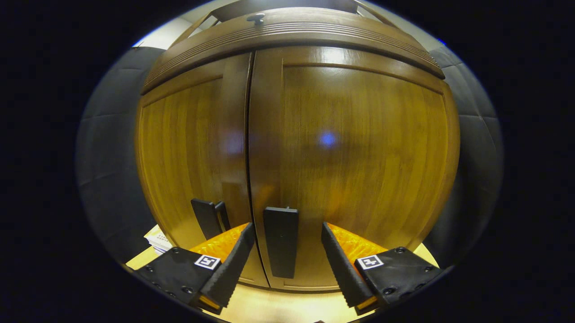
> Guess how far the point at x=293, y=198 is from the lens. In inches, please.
5 in
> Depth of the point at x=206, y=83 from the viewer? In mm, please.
115 mm
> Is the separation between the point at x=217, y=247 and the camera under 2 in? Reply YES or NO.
NO
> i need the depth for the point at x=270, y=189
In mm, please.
135 mm
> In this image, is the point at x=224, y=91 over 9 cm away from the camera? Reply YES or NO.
YES
